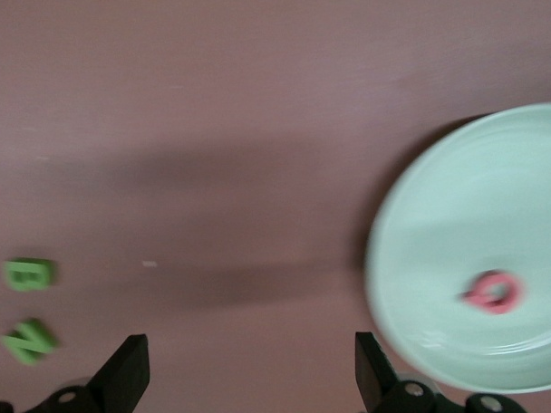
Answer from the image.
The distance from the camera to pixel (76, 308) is twenty-eight centimetres.
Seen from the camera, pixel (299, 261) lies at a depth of twenty-six centimetres.
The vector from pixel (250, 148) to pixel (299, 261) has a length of nine centimetres.
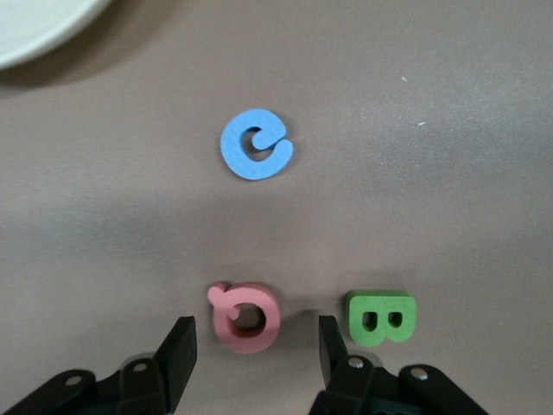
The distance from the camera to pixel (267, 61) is sixteen centimetres.
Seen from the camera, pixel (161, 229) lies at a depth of seventeen centimetres.
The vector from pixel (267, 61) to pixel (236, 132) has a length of four centimetres.
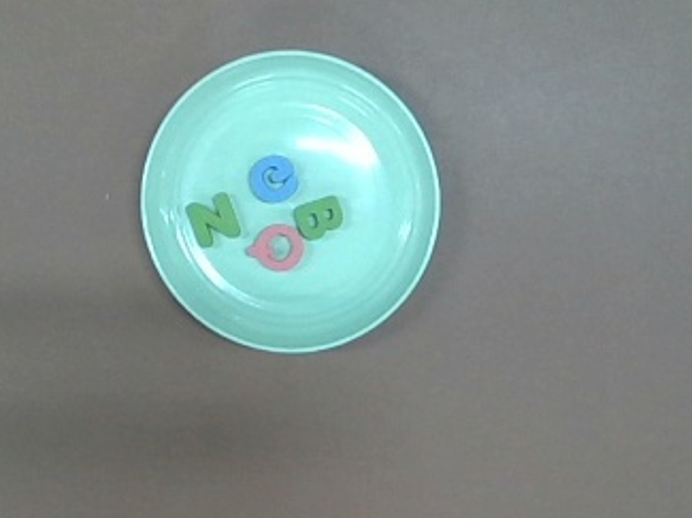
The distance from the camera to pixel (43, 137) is fifty-seven centimetres.
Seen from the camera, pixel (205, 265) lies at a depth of fifty-seven centimetres.
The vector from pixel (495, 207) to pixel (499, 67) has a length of nine centimetres.
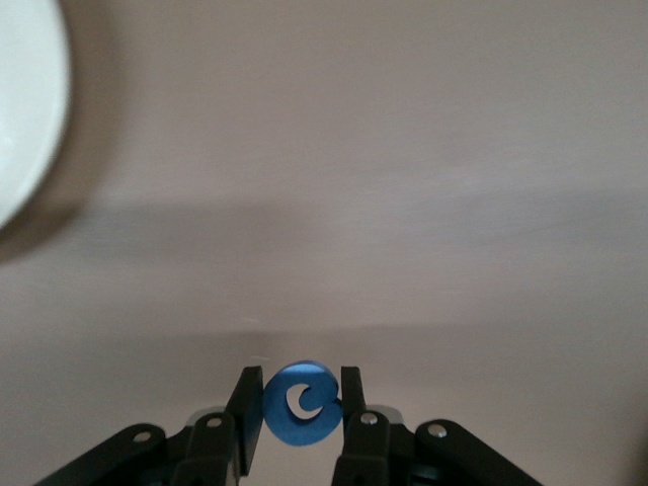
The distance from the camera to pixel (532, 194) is twenty-two centimetres.
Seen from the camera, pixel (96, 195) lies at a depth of twenty-one centimetres.
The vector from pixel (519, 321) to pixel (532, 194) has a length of seven centimetres.
